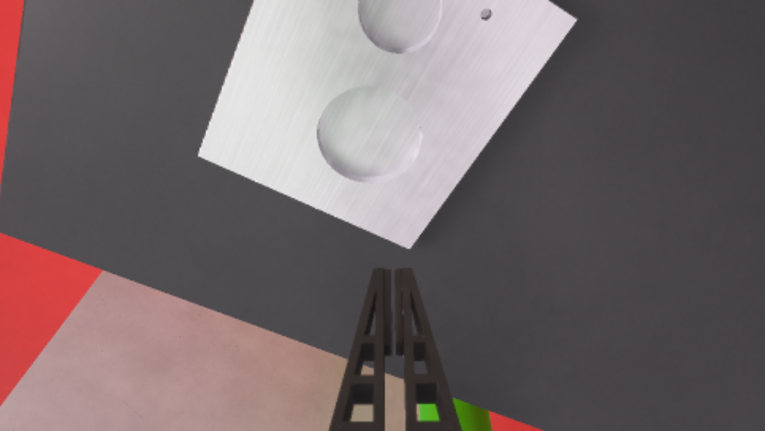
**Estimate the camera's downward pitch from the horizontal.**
56 degrees

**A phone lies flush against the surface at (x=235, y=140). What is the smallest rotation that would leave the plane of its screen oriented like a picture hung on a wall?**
90 degrees

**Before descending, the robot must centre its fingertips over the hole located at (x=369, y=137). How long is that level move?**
1.6 cm

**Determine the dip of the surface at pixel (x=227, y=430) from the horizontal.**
90 degrees

